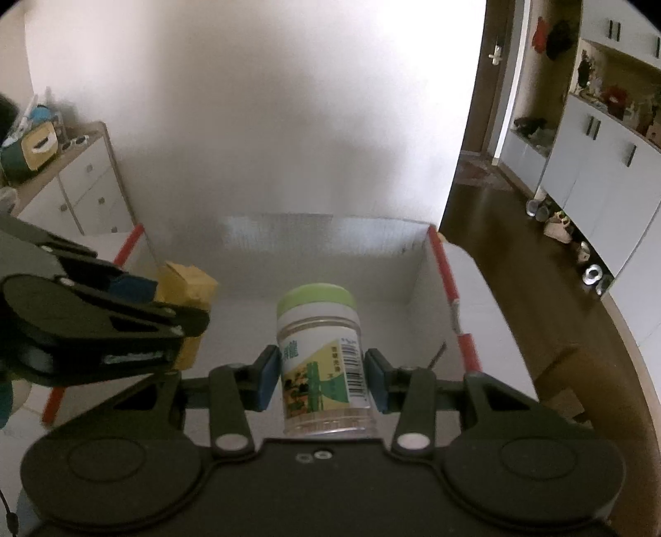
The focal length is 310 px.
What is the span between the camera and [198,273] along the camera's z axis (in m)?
0.191

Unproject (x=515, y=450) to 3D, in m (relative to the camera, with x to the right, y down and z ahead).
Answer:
(0.043, 0.037, 0.051)

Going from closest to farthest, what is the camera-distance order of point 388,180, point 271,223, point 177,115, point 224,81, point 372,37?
point 271,223
point 372,37
point 224,81
point 177,115
point 388,180

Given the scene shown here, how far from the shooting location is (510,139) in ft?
6.625

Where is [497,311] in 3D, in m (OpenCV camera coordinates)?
(0.200, 0.034, 0.314)

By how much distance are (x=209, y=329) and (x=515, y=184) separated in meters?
2.569

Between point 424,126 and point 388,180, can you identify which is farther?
point 388,180

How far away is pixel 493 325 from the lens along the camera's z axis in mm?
300

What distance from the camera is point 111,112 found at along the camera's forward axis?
0.747 m

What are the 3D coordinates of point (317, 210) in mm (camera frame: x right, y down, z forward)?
(-21, -262, 1116)

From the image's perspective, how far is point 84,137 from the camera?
703 millimetres

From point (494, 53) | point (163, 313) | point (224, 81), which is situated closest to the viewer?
point (163, 313)

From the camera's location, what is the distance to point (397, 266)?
285mm

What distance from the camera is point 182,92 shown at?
75.3cm

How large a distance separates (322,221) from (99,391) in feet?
0.757

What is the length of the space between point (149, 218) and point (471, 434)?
1.301 m

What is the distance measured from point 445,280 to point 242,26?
889 mm

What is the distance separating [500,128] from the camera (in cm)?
205.7

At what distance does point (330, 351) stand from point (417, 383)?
4.8 centimetres

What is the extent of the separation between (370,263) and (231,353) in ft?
0.508

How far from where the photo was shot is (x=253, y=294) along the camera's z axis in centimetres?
32.2

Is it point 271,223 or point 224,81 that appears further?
point 224,81

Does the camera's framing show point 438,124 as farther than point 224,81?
Yes
